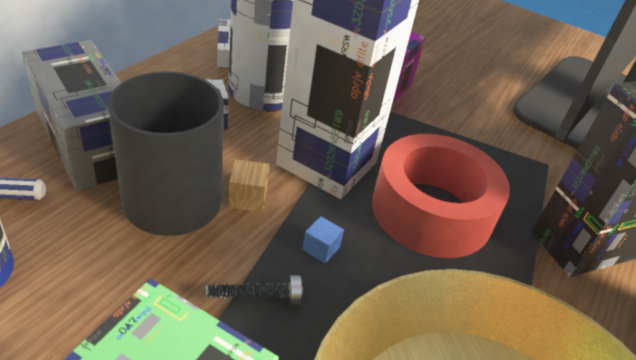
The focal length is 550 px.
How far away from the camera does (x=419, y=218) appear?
46.1 cm

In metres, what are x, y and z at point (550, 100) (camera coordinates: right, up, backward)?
(0.290, 0.099, -0.693)

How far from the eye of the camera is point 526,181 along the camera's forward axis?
1.891 ft

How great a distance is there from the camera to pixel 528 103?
681 millimetres

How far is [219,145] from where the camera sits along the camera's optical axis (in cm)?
44.1

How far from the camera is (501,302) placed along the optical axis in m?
0.416

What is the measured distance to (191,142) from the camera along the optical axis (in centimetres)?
40.7

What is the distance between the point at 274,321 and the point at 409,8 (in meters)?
0.266

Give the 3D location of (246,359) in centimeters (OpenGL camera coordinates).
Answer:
(-2.7, -6.7, -20.7)

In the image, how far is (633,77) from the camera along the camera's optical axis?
64.0 cm

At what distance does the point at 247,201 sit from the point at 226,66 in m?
0.243

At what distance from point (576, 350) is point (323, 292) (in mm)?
187

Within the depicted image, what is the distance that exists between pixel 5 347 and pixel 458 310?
32.0 cm

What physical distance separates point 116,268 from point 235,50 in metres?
0.260

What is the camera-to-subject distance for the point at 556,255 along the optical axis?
1.622 ft

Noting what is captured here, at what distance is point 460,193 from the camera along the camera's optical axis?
53.9 cm

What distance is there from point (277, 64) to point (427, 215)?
228 millimetres

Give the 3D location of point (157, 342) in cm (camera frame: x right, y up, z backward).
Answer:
(-6.0, -6.1, -20.8)
